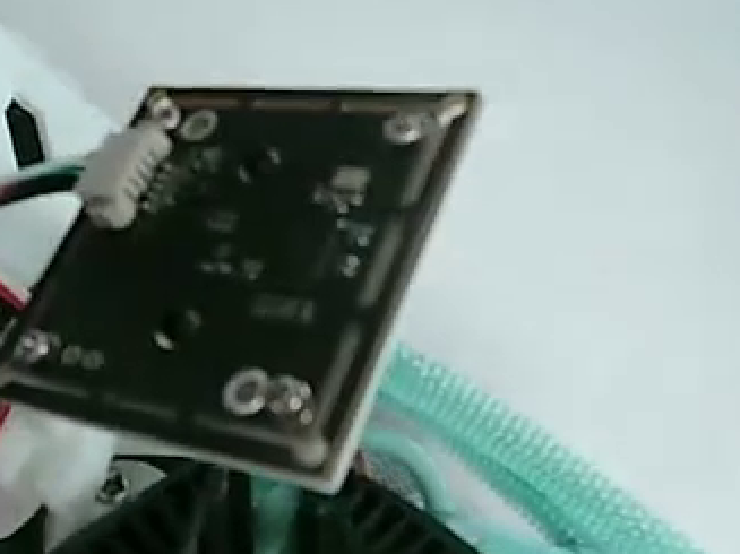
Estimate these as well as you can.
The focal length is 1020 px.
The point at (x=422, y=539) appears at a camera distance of 11.1 centimetres.
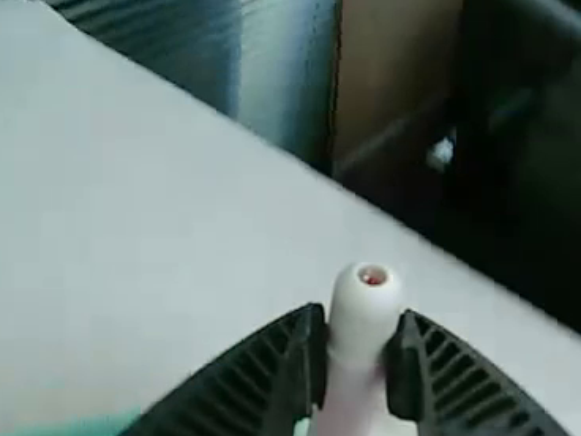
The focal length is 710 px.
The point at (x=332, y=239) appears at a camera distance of 56.4 centimetres.
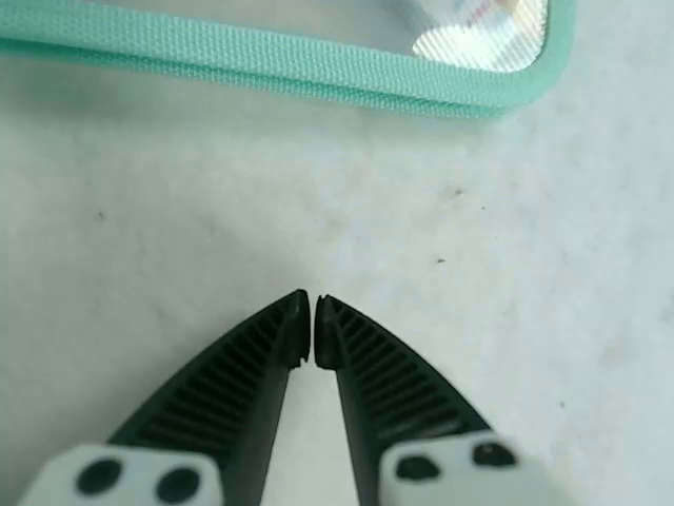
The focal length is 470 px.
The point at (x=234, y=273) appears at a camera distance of 15.2 centimetres.
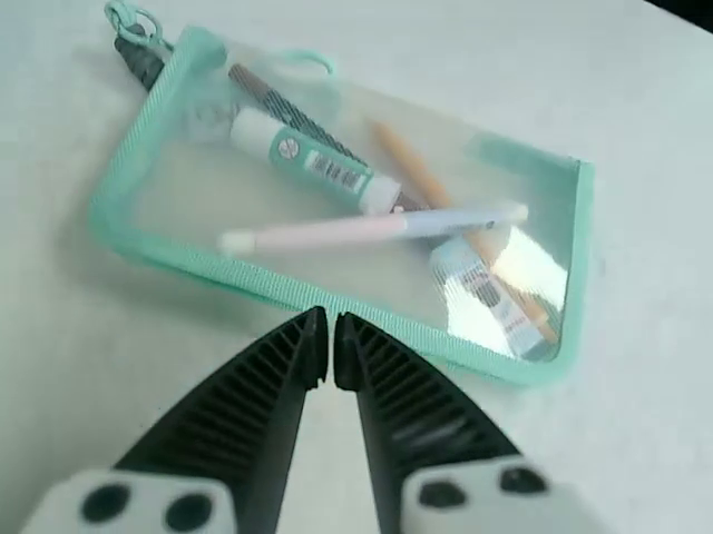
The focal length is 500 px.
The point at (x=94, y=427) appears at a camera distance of 20.3 centimetres.
